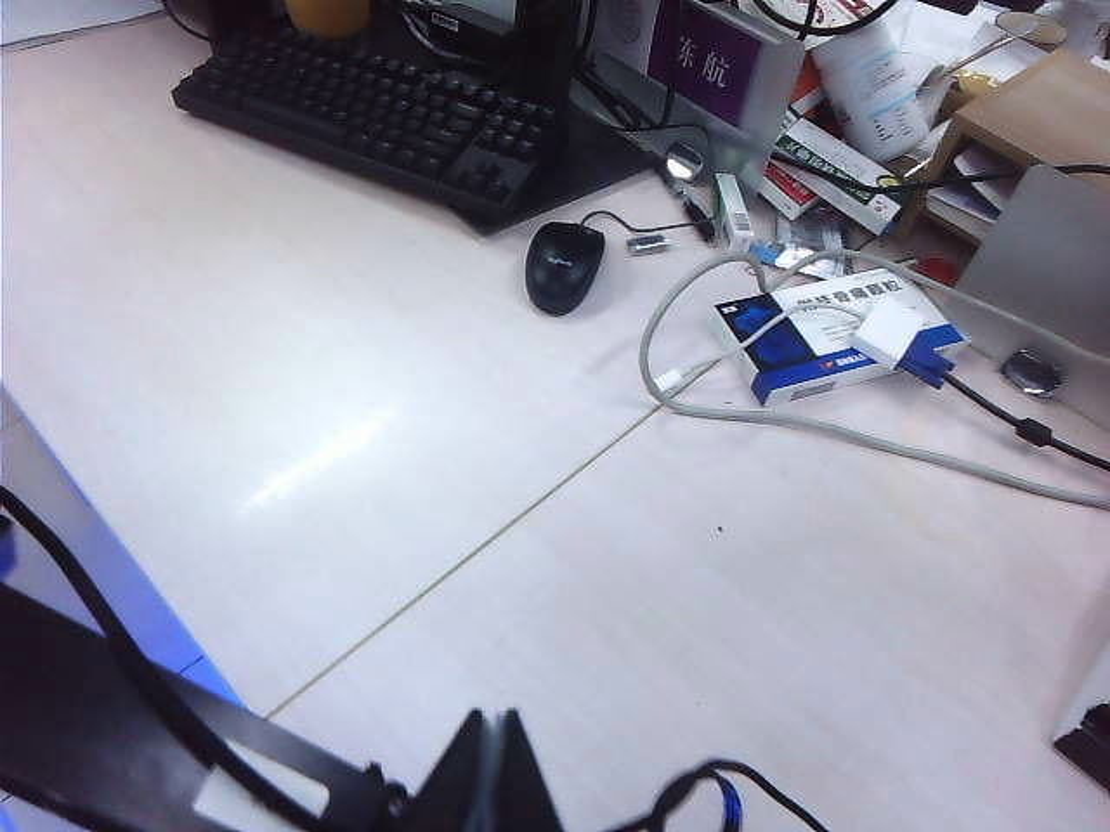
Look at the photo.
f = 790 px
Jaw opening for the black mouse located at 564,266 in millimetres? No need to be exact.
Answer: 61 millimetres
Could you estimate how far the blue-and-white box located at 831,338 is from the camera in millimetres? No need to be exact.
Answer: 636 millimetres
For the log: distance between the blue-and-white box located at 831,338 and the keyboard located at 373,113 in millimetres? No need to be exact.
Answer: 460 millimetres
